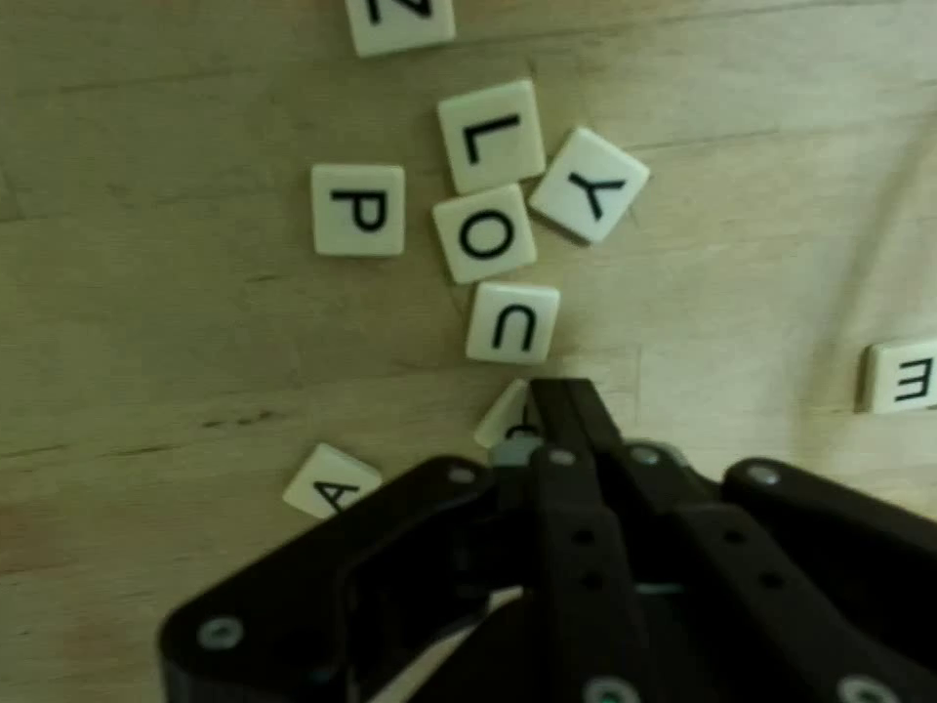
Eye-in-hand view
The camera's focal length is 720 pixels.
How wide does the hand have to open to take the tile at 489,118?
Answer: about 19 mm
